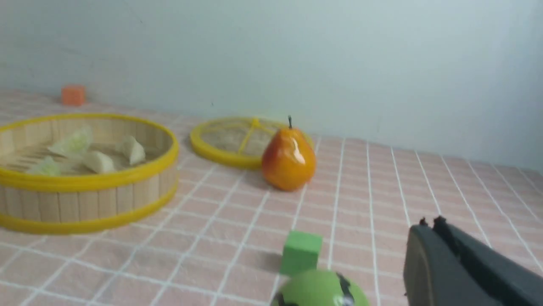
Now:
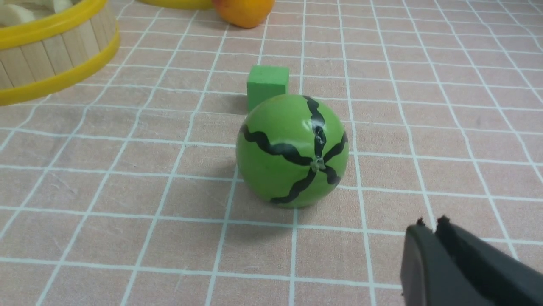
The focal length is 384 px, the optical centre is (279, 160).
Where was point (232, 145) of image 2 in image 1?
[261, 303]
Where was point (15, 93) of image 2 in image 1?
[79, 226]
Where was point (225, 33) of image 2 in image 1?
[267, 193]
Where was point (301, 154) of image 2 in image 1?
out of view
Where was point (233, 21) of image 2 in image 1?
[276, 184]
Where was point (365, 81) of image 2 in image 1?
[391, 256]
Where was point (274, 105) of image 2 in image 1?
[309, 277]
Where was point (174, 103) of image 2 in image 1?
[213, 254]
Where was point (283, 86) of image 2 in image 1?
[316, 253]
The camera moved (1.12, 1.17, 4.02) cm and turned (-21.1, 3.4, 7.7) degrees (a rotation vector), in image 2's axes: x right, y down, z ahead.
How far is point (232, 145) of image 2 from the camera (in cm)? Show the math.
Match in image 1: (261, 303)
Lens distortion: small
Corrected for the turn = (261, 303) rotated by (21.1, -3.4, -7.7) degrees = (249, 159)
Shift in x = 249 − 232 = 17 px
Pixels from centre = 249 − 279 = -30 px
Depth = (focal length × move right − pixels from centre × move ahead) / shift = (384 × 1.12 − (-30) × 4.02) / 17 = (430.08 − (-120.6)) / 17 = 550.68 / 17 = 32.4 cm
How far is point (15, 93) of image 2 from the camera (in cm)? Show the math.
Match in image 1: (79, 226)
Lens distortion: small
Corrected for the turn = (79, 226) rotated by (21.1, -3.4, -7.7) degrees = (52, 112)
Shift in x = 52 − 15 = 37 px
Pixels from centre = 52 − 279 = -227 px
Depth = (focal length × move right − pixels from centre × move ahead) / shift = (384 × 1.12 − (-227) × 4.02) / 37 = (430.08 − (-912.54)) / 37 = 1342.62 / 37 = 36.3 cm
